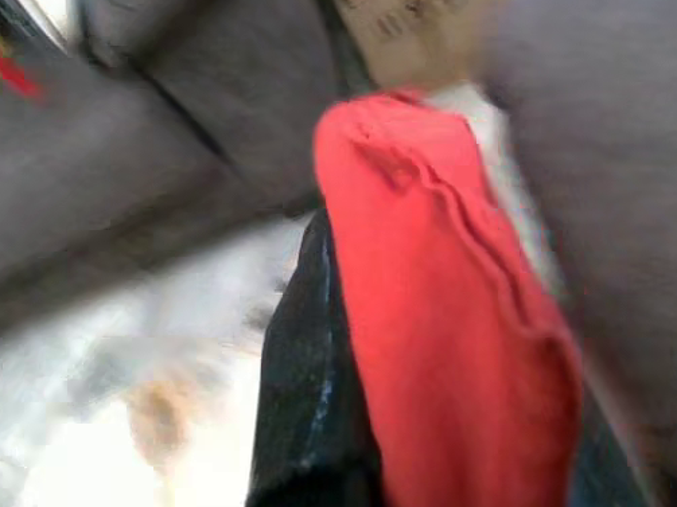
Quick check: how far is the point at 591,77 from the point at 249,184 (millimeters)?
about 672 millimeters
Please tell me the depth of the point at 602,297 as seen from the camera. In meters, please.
about 0.184 meters
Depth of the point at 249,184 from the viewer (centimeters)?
about 82.1 centimeters
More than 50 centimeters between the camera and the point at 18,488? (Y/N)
Y
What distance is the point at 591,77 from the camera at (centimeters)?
about 18.8 centimeters
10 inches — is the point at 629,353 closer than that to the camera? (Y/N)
Y
